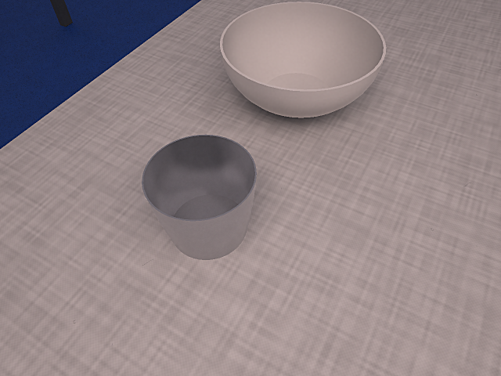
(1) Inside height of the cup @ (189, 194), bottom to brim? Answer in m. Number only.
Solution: 0.060
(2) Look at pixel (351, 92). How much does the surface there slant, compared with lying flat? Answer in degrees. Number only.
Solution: 81
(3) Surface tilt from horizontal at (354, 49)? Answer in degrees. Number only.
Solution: 59
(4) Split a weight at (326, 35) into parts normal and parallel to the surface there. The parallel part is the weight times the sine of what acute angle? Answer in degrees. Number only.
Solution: 60
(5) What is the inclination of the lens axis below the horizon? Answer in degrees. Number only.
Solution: 51
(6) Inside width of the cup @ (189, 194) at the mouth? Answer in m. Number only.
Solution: 0.074
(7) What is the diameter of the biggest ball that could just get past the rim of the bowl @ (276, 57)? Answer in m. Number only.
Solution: 0.148
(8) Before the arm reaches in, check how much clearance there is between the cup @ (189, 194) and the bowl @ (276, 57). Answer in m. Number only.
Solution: 0.068
